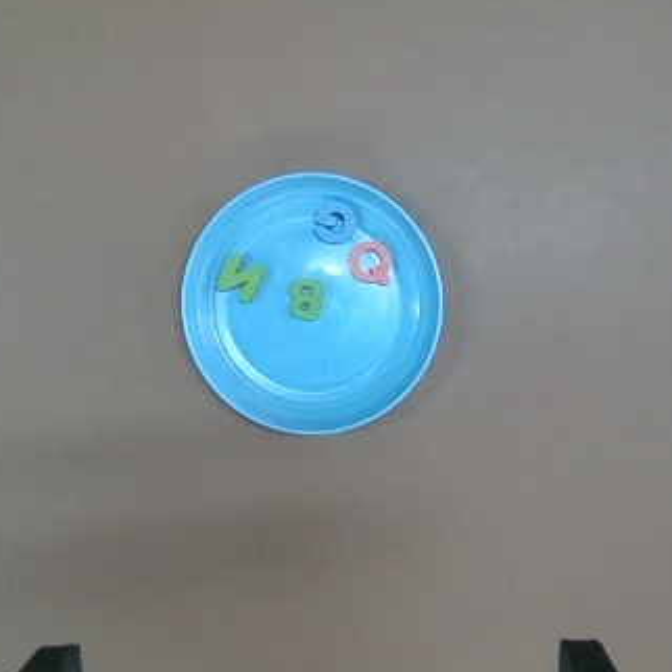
Is the blue plate more than 400 mm in width? Yes or no?
no
depth of the blue plate
The image puts the blue plate at a depth of 630 mm.
